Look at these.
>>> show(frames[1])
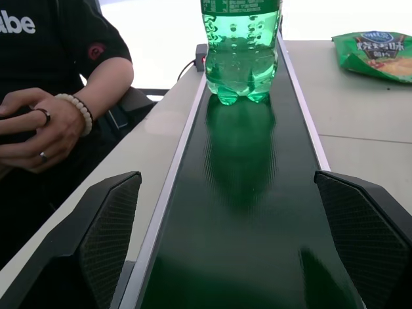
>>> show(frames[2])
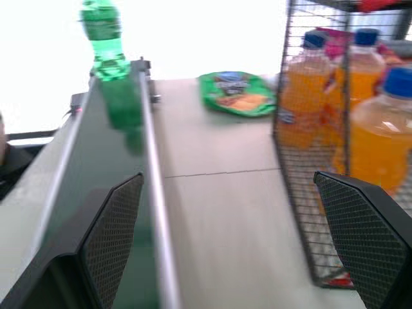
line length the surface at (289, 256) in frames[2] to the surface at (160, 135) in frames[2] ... 27.6 centimetres.
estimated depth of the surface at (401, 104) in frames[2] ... 19.5 centimetres.
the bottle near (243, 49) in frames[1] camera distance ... 21.6 centimetres.
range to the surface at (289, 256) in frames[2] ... 23.9 centimetres.
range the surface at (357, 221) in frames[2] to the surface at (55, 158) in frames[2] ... 40.2 centimetres.
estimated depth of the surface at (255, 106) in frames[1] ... 22.6 centimetres.
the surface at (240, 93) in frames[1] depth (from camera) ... 23.1 centimetres.
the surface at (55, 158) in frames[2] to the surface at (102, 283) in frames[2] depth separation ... 30.9 centimetres.
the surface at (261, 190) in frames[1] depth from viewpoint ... 13.7 centimetres.
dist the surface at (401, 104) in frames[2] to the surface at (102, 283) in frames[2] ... 23.3 centimetres.
